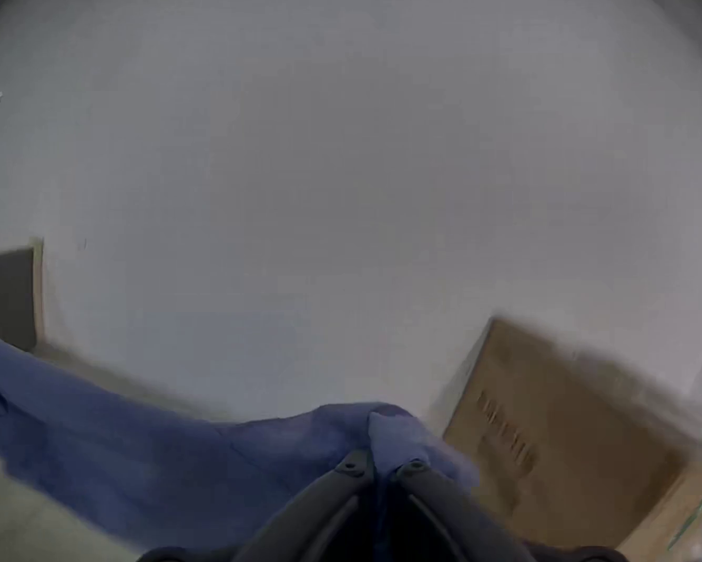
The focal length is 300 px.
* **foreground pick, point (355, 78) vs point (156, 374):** point (355, 78)
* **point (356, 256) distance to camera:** 70.2 centimeters
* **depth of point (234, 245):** 70.1 centimeters
